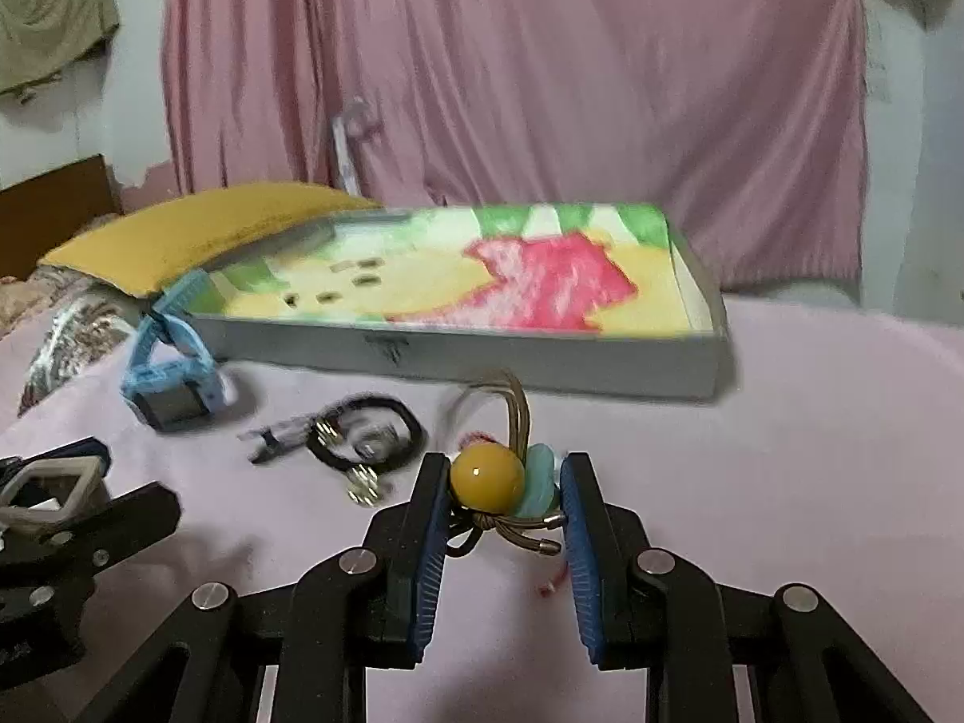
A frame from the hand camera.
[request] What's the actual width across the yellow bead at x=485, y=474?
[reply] Approx. 17 mm
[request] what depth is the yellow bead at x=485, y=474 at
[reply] Approx. 108 mm
